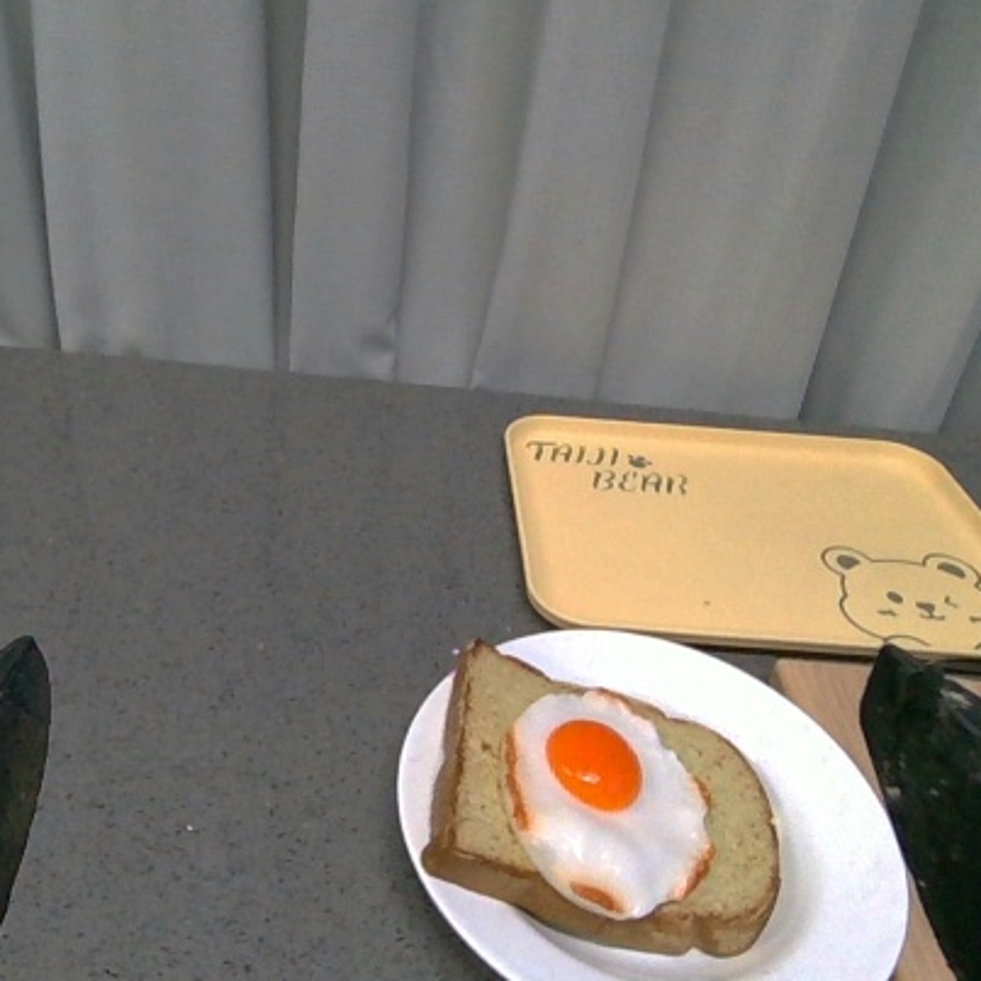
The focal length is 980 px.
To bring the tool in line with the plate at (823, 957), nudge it right.
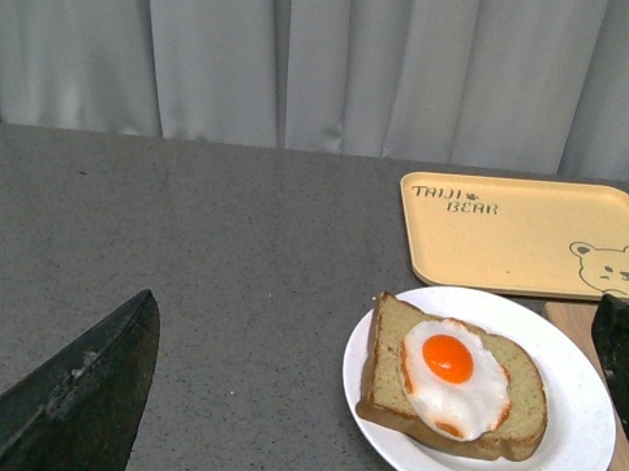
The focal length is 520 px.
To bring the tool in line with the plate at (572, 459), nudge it right.
